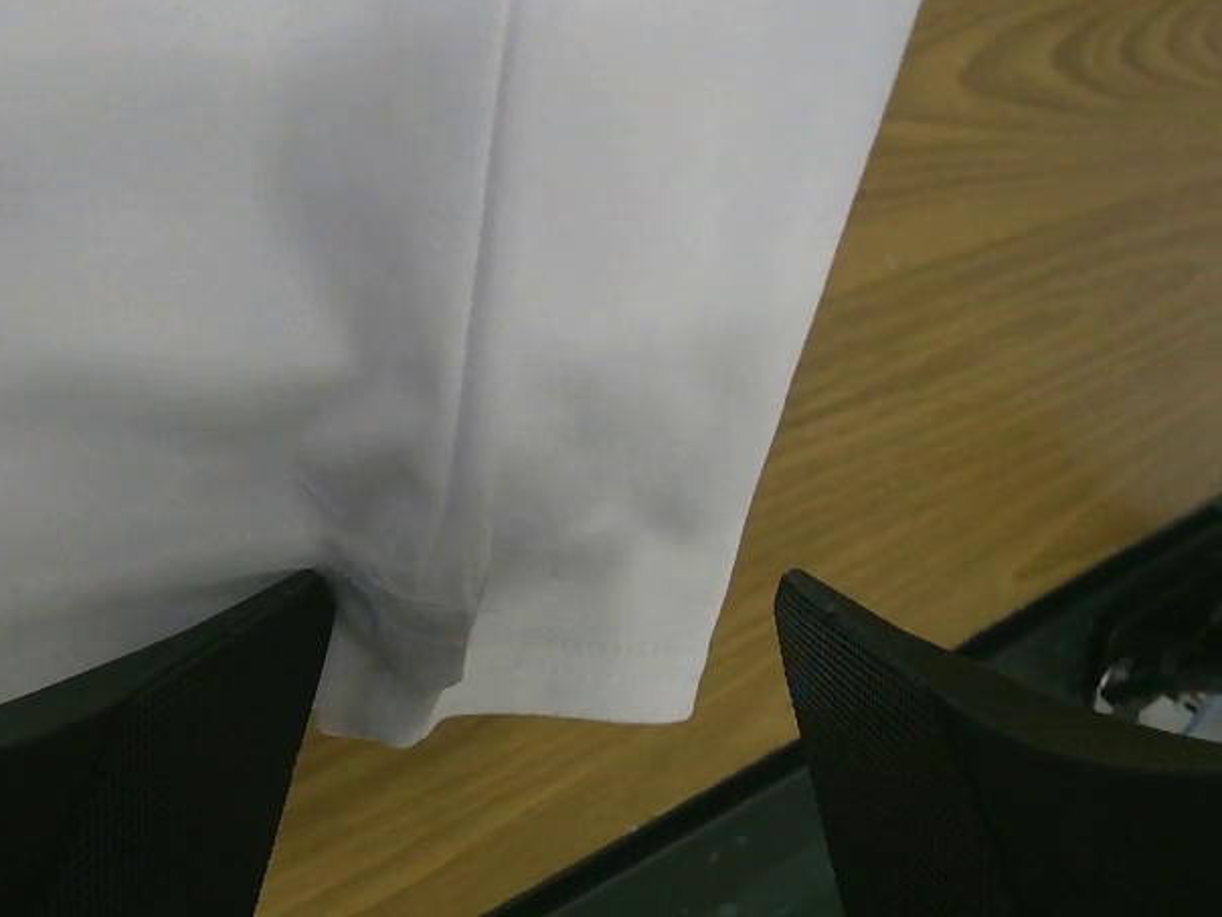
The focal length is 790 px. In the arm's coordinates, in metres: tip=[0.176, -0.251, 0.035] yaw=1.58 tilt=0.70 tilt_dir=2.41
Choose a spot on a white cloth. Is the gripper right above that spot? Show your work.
White cloth: pixel (415, 296)
Spot straight below the gripper: (498, 546)
Offset right in the image ≈ -0.014 m
Offset up in the image ≈ 0.052 m
Image right, in the arm's axes = (cos(yaw), sin(yaw)) = (cos(1.58), sin(1.58)) = (-0.009, 1.000)
Image up, in the arm's axes = (-sin(yaw), cos(yaw)) = (-1.000, -0.009)
Move = offset right * image right + offset up * image up = -0.014 * (-0.009, 1.000) + 0.052 * (-1.000, -0.009) = (-0.052, -0.014) m
Goal = tip + move = (0.176, -0.251) + (-0.052, -0.014) = (0.124, -0.265) m
Length of the move = sqrt((-0.052)^2 + (-0.014)^2) = 0.054 m
Lined up (within 0.02 m)? 0.054 >= 0.02, so no
